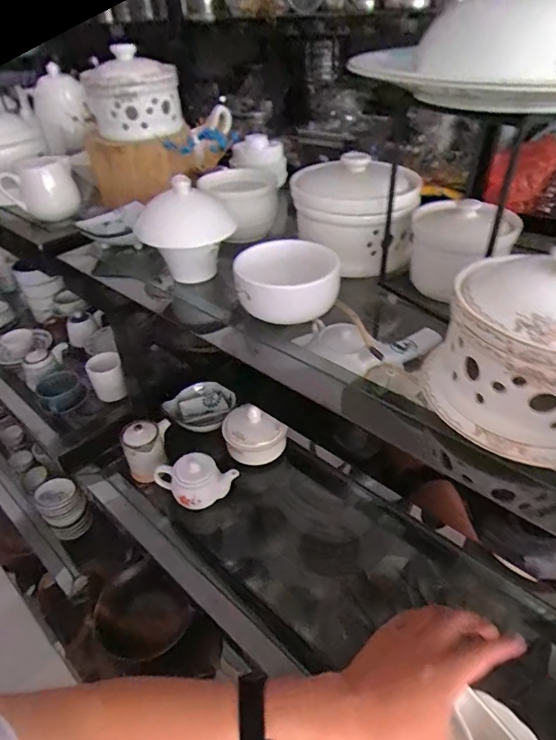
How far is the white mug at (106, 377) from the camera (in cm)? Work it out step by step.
Opposite edges: (100, 353), (112, 403)
Actual size ≈ 9.8 cm
Size in pixels = √((112 − 100)² + (403 − 353)²) = 51 px
Focal length ≈ 460 px
Depth = focal length × actual size / size in pixels = 460 × 9.8 / 51 = 88.4 cm
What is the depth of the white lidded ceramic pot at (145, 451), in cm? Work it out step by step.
Opposite edges: (145, 420), (145, 484)
Actual size ≈ 10.2 cm
Size in pixels = 484 − 420 = 64 px
Depth = focal length × actual size / size in pixels = 460 × 10.2 / 64 = 73.3 cm
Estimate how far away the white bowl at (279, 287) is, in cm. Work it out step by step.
Opposite edges: (233, 280), (340, 280)
Actual size ≈ 10.4 cm
Size in pixels = 340 − 233 = 107 px
Depth = focal length × actual size / size in pixels = 460 × 10.4 / 107 = 44.7 cm
